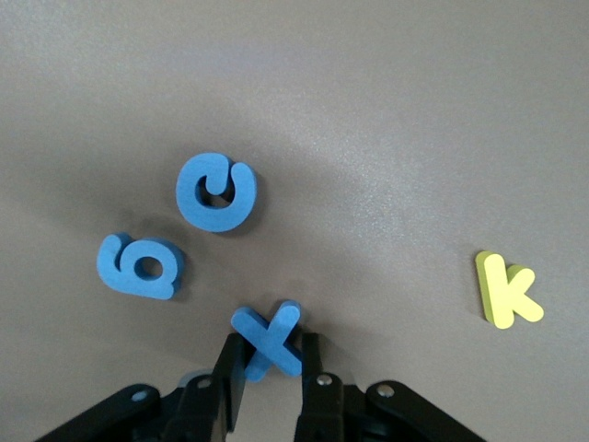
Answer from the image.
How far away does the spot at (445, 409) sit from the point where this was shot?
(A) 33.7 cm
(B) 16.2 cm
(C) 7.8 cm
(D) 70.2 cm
B

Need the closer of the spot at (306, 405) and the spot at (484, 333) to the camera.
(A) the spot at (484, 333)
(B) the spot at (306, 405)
B

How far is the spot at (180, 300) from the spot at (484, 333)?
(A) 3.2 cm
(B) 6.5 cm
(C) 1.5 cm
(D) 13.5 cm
D

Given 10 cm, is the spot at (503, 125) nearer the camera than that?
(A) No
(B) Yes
A

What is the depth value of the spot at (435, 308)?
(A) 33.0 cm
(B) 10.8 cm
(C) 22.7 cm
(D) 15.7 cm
D

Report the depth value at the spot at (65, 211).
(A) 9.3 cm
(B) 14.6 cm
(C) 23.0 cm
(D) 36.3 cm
B

